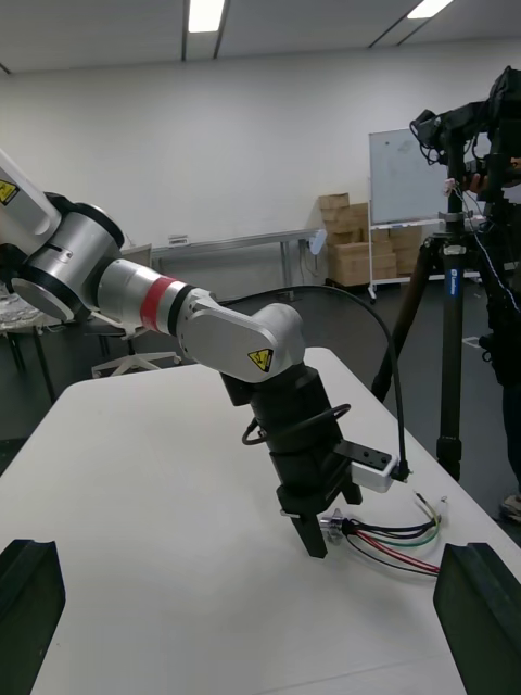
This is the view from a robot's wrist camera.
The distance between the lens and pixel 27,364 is 3.805 metres.
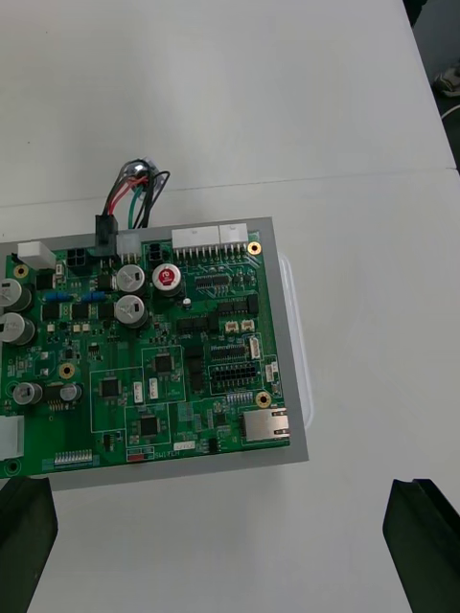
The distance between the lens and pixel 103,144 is 0.446 metres.
